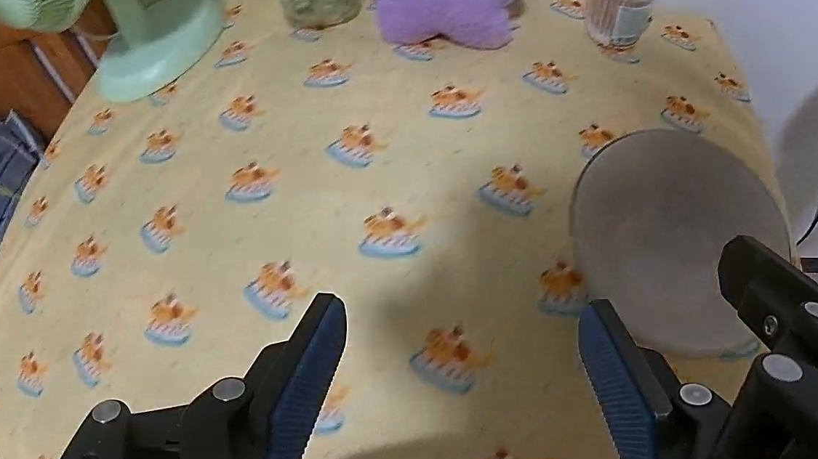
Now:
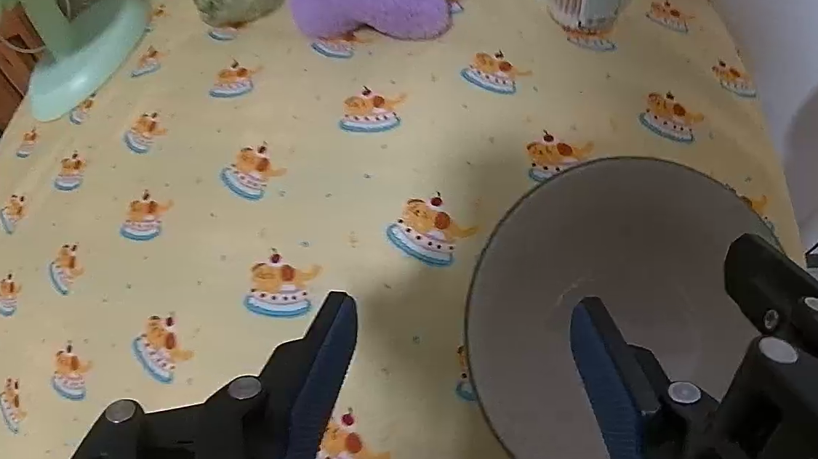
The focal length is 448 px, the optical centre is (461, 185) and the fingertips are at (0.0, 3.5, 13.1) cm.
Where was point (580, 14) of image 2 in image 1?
[612, 34]
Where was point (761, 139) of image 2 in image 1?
[756, 135]
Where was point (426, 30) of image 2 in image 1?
[493, 42]
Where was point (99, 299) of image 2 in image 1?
[203, 254]
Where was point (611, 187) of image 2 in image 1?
[651, 150]
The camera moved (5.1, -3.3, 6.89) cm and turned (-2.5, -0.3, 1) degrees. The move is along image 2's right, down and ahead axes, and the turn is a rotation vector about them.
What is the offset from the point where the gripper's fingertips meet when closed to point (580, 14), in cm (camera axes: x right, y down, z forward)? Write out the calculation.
Match in image 1: (612, 34)
Lens distortion: too large to triangulate
Depth ≈ 29.4 cm
Right of the camera ≈ 8.5 cm
Down from the camera ≈ -12.2 cm
From the fingertips = (right, down, depth) - fingertips = (8.5, -12.2, 29.4) - (0.0, 3.5, 13.1) = (8.5, -15.7, 16.3) cm
Between the fingers? no
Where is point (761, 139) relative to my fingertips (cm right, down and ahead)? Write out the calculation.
Match in image 1: (756, 135)
Lens distortion: too large to triangulate
Depth ≈ 25.1 cm
Right of the camera ≈ 20.2 cm
Down from the camera ≈ -3.2 cm
From the fingertips = (right, down, depth) - fingertips = (20.2, -3.2, 25.1) - (0.0, 3.5, 13.1) = (20.2, -6.7, 12.0) cm
Between the fingers? no
